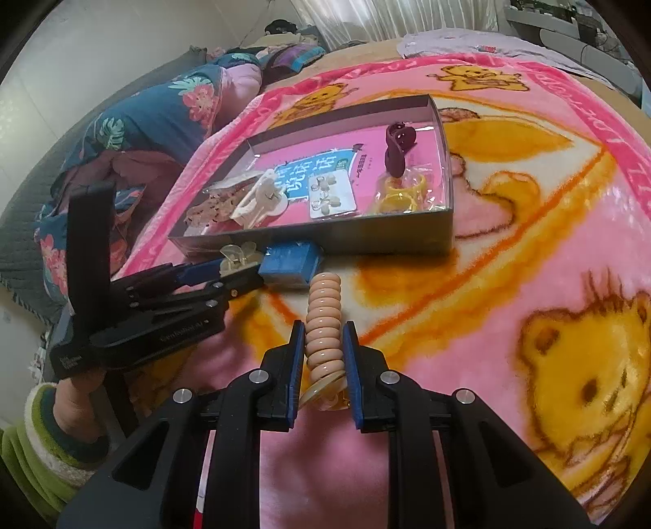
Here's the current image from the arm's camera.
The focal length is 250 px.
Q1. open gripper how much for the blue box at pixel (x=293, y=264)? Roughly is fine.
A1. 0.04 metres

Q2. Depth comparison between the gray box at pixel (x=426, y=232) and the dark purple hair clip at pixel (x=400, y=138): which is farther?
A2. the dark purple hair clip

